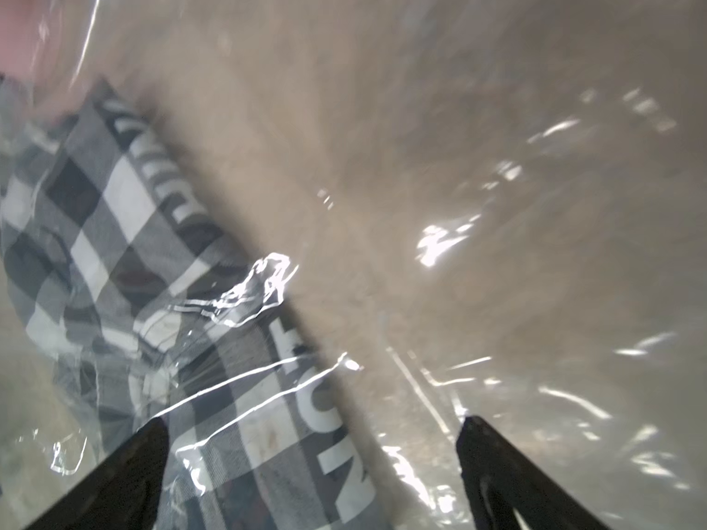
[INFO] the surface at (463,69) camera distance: 16 centimetres
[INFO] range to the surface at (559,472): 16 centimetres
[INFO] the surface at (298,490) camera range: 17 centimetres
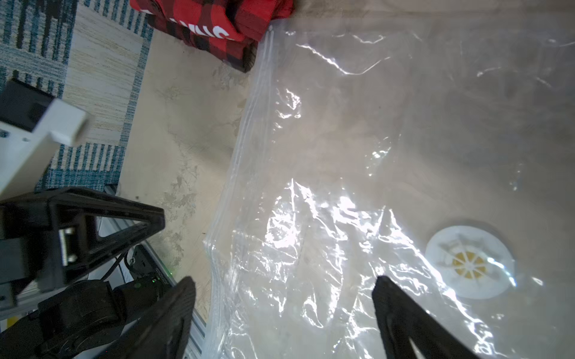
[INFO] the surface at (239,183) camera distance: 30 centimetres
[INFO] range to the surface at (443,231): 18 centimetres
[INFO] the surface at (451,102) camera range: 18 centimetres
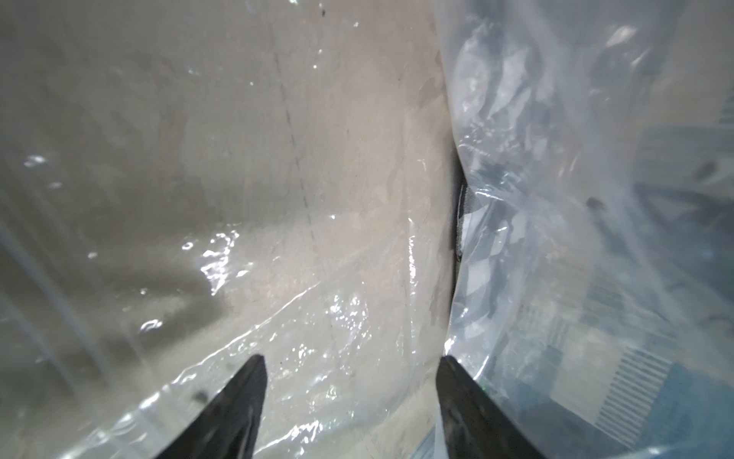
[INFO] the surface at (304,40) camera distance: 10 centimetres
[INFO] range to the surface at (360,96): 13 centimetres
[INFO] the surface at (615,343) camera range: 54 centimetres
